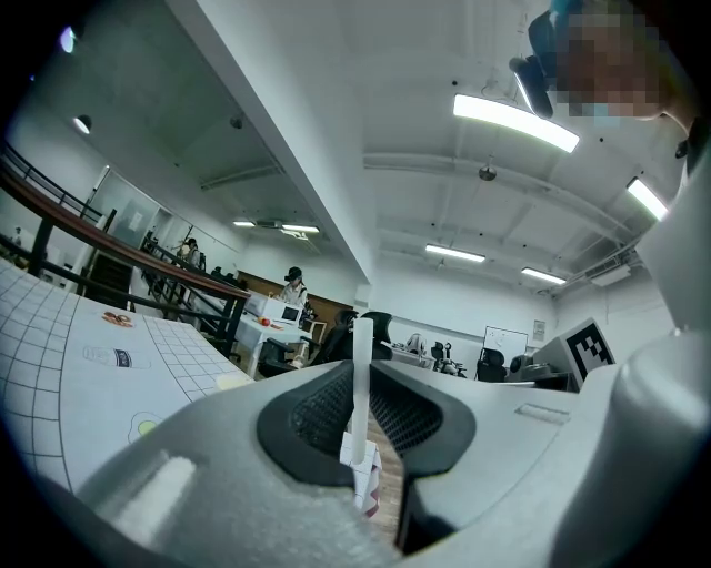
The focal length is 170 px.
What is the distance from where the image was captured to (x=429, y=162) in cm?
206.3

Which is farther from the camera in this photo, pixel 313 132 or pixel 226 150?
pixel 226 150

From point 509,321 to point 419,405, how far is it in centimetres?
526.7

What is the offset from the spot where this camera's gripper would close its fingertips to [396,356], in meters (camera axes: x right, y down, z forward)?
(0.741, 1.446, 2.987)

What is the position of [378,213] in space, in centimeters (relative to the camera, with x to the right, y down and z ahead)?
(45.4, -150.1, 359.0)

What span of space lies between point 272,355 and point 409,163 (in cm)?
307.7

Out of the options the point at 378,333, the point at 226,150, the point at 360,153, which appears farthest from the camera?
the point at 226,150

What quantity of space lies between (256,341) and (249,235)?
19.972 feet

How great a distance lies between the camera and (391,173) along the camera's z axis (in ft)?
8.173

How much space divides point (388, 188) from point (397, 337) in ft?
11.018

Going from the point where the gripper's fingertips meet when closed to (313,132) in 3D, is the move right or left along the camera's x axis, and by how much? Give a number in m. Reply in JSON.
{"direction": "left", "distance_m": 0.420}

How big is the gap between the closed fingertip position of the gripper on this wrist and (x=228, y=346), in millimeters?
1414

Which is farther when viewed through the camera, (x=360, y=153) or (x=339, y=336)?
(x=360, y=153)

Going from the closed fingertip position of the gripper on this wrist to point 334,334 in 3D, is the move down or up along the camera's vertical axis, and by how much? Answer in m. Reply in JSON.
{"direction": "down", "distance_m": 0.347}

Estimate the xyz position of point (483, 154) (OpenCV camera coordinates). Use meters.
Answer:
(1.732, -1.739, 1.665)

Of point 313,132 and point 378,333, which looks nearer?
point 378,333

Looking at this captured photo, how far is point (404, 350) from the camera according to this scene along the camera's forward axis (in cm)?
324.4

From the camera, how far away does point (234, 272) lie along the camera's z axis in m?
5.556

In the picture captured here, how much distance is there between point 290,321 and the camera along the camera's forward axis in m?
2.084

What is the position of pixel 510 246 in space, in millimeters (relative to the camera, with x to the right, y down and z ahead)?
(3400, -755, 2959)

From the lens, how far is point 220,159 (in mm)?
2804

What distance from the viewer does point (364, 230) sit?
126.30 inches

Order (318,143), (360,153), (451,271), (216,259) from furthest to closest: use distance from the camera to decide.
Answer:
(216,259)
(451,271)
(360,153)
(318,143)

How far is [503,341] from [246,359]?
5221 mm

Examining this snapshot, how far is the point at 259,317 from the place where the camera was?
147.8cm

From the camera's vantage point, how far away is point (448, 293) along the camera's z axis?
159.31 inches

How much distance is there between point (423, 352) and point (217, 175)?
6.916 metres
